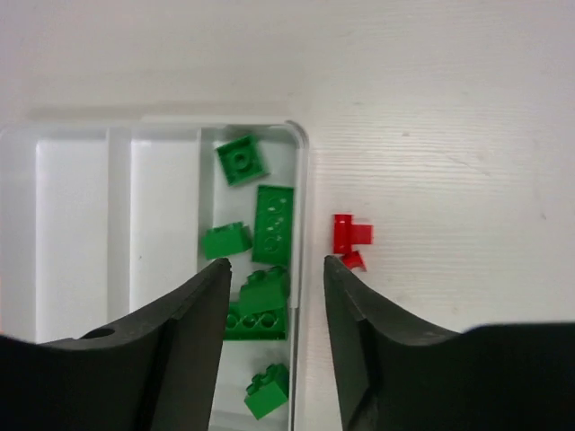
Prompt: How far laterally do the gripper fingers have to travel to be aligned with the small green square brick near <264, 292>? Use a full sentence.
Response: The left/right displacement of the small green square brick near <264, 292> relative to the tool tip is 0.013 m to the left.

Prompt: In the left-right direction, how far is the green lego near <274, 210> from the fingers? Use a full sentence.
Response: Measured left/right from the fingertips, the green lego near <274, 210> sits 0.006 m to the left.

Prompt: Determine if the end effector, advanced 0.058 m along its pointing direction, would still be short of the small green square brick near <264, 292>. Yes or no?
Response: no

